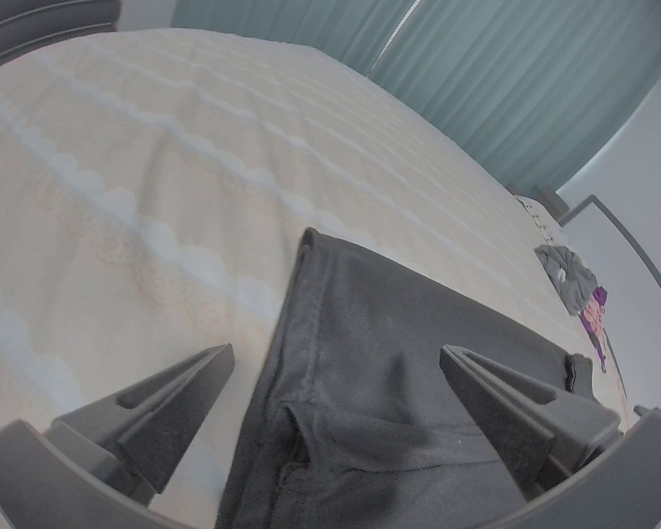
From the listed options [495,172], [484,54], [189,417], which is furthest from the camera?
[495,172]

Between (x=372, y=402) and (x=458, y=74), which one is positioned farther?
(x=458, y=74)

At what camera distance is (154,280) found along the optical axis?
85 millimetres

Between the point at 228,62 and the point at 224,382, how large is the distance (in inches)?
15.96

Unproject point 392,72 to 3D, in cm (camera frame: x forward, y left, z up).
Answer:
(106.0, -36.7, 114.2)

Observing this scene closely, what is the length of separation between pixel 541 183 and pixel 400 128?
1764 millimetres

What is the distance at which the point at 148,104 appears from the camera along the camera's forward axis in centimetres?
13.2

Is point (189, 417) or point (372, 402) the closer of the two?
point (189, 417)

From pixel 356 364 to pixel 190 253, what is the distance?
0.094 m

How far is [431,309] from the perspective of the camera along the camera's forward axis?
0.146 m

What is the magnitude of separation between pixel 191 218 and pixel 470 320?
8.08 inches

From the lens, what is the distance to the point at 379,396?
0.318 ft

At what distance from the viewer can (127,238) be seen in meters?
0.085

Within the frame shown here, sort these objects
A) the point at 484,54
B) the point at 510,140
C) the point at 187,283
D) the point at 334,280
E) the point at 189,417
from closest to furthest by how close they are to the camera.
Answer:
1. the point at 189,417
2. the point at 187,283
3. the point at 334,280
4. the point at 484,54
5. the point at 510,140

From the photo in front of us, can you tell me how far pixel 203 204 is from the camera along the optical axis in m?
0.117

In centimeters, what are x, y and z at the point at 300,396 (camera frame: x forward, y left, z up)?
(8.4, 1.2, -5.2)

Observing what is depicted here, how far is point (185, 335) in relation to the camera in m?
0.083

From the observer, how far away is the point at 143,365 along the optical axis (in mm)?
69

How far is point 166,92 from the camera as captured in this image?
14.9 centimetres

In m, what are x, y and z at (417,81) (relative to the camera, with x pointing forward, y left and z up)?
(1.071, -0.529, 1.095)

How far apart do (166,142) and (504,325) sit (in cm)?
32.2

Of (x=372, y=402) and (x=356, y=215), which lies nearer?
(x=372, y=402)

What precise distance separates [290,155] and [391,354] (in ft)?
0.555
